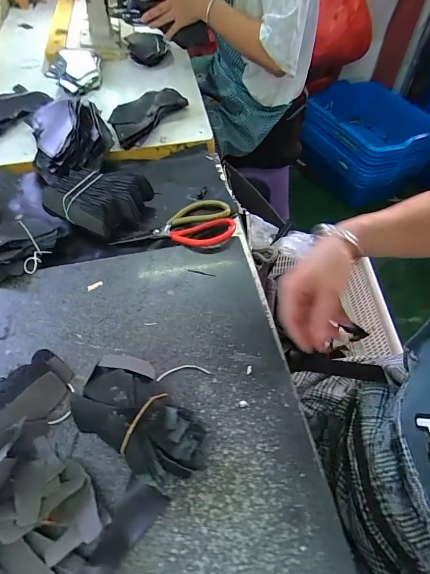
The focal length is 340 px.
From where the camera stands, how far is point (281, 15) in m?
0.675

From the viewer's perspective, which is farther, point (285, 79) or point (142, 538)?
point (285, 79)

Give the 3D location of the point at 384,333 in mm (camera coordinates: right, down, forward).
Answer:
(470, 129, 930)

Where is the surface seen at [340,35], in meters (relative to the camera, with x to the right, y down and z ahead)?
(0.536, -1.073, 1.434)

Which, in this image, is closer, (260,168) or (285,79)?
(285,79)

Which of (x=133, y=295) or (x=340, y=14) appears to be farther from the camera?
(x=340, y=14)

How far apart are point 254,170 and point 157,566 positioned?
110.1 centimetres

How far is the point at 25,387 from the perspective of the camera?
1.171 feet

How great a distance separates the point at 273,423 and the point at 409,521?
0.536 feet

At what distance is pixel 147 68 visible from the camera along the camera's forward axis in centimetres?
85.2

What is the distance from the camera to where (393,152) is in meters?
1.419

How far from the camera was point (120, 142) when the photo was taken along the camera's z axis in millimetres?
641

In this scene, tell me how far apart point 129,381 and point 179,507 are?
0.126m

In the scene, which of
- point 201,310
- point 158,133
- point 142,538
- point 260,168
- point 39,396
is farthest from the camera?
point 260,168

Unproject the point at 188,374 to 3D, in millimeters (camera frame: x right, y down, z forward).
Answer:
(-31, 100, 386)

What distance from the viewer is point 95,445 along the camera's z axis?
0.345 m

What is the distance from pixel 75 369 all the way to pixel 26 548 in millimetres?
165

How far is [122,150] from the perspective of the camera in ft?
2.121

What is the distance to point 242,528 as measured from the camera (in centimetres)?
30.2

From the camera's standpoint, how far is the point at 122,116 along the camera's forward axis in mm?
666

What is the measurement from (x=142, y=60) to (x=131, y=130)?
356 mm

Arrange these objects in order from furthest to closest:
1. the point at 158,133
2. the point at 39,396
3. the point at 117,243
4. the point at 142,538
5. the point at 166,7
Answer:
the point at 166,7, the point at 158,133, the point at 117,243, the point at 39,396, the point at 142,538

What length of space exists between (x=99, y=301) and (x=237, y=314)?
0.606 ft
